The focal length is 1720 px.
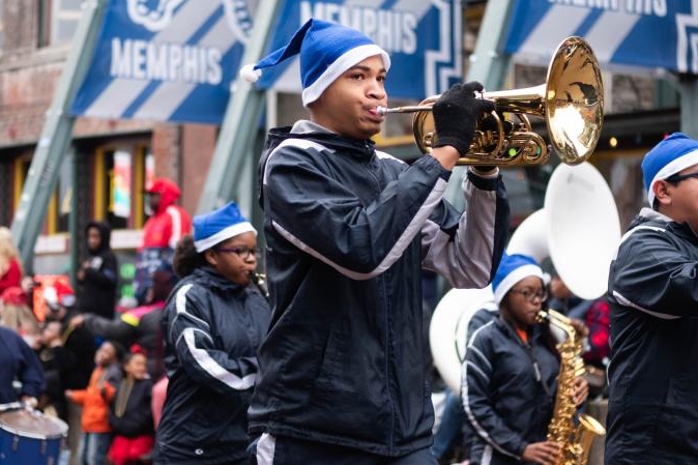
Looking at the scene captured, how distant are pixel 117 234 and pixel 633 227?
49.3 feet

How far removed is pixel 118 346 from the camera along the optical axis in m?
13.8

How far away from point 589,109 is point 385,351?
1.18 metres

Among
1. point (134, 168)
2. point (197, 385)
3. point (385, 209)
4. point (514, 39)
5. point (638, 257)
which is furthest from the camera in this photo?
point (134, 168)

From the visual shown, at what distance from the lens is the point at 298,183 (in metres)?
5.40

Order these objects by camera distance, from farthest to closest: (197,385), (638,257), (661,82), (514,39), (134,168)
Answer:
1. (134,168)
2. (661,82)
3. (514,39)
4. (197,385)
5. (638,257)

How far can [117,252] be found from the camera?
20911 mm

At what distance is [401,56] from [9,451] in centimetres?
562

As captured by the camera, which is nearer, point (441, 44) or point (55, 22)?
point (441, 44)

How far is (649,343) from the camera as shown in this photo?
635cm

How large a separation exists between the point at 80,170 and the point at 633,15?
418 inches

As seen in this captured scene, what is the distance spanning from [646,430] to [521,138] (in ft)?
4.59

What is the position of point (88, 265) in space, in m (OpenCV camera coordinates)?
(-2.37, 0.30, 15.59)

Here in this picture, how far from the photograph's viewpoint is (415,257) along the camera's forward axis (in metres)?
5.58

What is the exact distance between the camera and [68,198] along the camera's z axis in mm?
21810

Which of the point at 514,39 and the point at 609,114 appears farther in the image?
the point at 609,114

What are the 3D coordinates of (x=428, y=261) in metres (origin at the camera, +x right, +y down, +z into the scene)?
(0.27, 0.10, 5.91)

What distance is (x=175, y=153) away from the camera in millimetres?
19992

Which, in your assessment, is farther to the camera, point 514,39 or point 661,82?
point 661,82

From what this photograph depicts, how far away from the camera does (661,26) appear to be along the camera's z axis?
12.9 metres

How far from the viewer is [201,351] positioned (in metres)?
8.64

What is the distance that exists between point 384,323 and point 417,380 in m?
0.23

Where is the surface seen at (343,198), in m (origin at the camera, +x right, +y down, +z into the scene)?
(-0.02, -0.11, 5.35)
